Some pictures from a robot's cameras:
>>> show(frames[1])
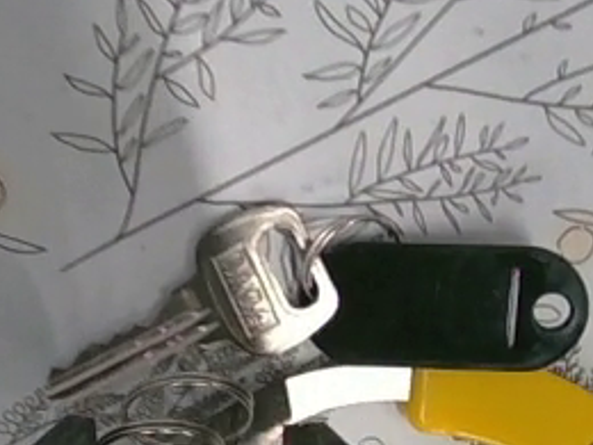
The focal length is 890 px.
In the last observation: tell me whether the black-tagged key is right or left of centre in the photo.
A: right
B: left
A
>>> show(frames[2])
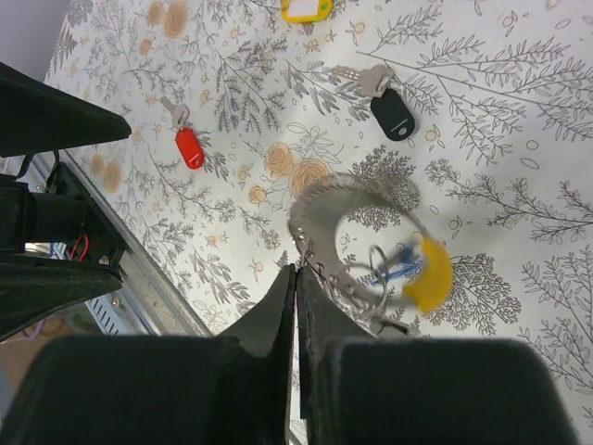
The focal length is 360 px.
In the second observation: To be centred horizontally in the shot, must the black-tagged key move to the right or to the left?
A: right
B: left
B
